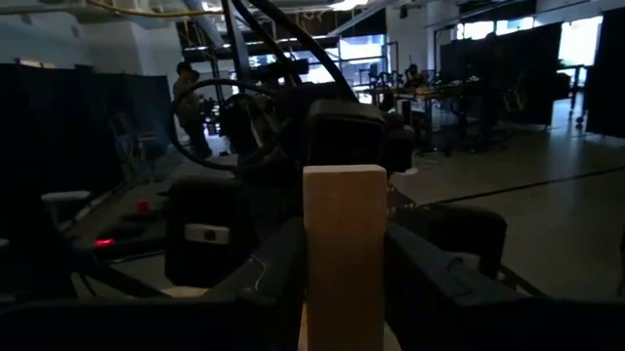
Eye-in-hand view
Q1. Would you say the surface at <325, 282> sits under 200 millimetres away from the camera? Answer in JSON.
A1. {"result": true}

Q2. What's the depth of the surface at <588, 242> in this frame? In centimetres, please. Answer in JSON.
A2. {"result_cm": 210.2}

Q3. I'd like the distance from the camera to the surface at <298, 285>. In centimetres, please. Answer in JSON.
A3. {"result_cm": 8.4}

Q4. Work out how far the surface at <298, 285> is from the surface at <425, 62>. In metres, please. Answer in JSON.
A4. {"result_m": 5.574}

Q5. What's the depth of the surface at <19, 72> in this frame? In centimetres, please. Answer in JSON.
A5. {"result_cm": 296.8}

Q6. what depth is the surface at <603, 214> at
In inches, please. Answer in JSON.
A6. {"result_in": 94.8}

